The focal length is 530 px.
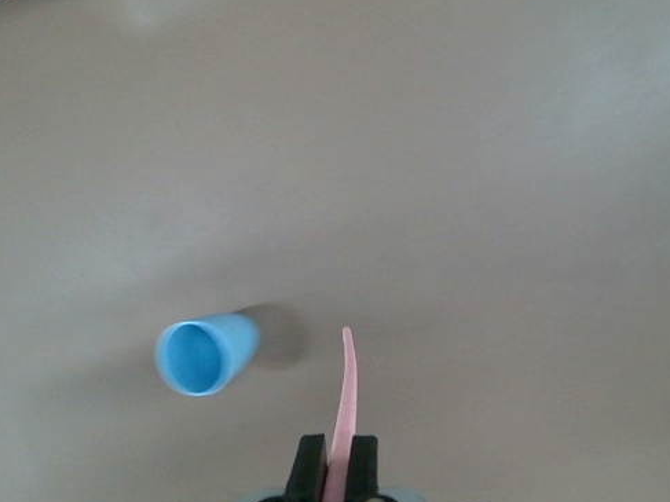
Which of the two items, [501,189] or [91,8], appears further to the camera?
[91,8]

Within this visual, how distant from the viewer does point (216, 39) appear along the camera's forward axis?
24.20 inches

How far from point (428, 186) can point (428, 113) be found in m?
0.08

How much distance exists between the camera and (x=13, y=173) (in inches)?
27.71

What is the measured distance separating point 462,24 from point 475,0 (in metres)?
0.03

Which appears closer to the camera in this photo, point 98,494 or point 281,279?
point 281,279

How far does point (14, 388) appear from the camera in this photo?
73.9cm

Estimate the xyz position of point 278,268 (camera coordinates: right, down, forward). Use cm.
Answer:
(-6.4, 2.1, 62.4)

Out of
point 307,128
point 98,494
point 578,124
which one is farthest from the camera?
point 98,494

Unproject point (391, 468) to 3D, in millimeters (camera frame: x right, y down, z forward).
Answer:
(66, 255, 610)

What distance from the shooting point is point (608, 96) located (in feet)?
1.69

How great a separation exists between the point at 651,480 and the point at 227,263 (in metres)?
0.53

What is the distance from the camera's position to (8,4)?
67.9cm

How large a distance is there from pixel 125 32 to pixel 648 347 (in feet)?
2.23

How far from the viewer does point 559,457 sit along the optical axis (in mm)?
560

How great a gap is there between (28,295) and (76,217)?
12.9cm

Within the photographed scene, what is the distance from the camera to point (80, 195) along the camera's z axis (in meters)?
0.68

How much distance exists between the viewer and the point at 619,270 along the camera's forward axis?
527 millimetres

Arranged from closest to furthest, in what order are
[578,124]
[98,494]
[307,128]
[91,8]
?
[578,124]
[307,128]
[91,8]
[98,494]

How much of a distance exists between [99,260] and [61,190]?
9.9 cm

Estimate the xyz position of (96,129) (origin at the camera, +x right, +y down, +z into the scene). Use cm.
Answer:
(-28.5, -14.5, 66.6)

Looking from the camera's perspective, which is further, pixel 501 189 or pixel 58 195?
pixel 58 195

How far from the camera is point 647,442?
1.753 feet
